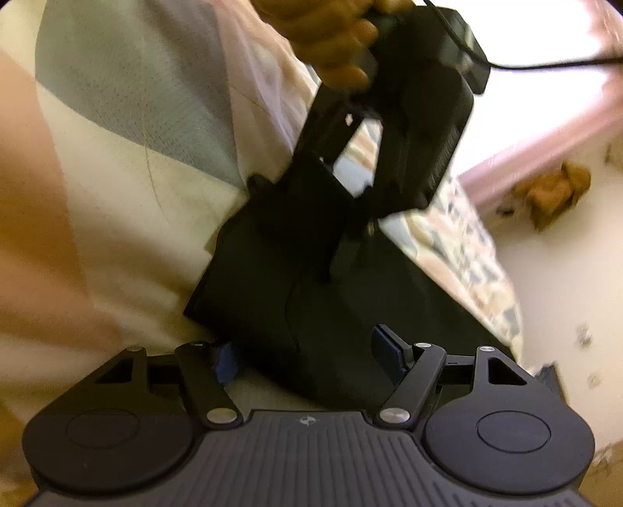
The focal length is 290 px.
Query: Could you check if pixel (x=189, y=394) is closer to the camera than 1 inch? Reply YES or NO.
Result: NO.
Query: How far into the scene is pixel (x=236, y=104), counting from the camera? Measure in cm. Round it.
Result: About 16 centimetres.
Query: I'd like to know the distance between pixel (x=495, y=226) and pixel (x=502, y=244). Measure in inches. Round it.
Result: I get 8 inches.
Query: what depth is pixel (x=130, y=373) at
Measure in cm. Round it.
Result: It's roughly 8 centimetres from the lens.
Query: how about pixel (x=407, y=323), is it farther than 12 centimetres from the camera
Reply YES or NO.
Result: YES.
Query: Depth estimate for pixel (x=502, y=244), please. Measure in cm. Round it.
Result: Roughly 221 centimetres.
